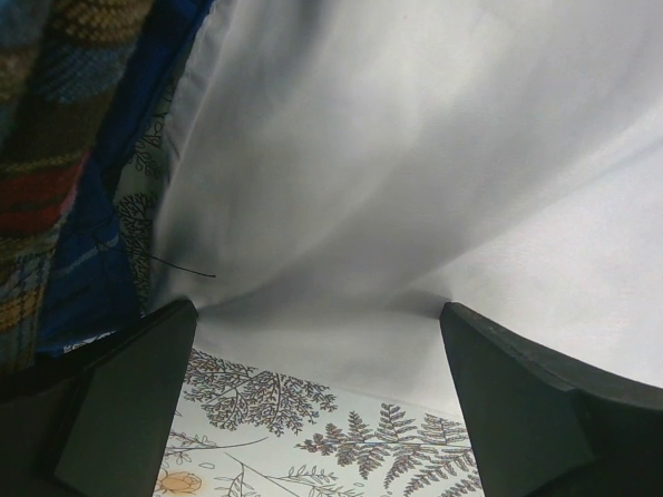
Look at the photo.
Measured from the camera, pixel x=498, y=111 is 4.8 inches away.
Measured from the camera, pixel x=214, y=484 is 8.0 inches away.
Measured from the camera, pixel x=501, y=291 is 5.9 inches away.
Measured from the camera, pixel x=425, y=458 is 7.6 inches away.
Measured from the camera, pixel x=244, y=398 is 6.8 inches away.
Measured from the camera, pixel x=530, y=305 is 6.0 inches away.
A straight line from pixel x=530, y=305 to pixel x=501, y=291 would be 0.5 inches long.
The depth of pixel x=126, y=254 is 5.2 inches.
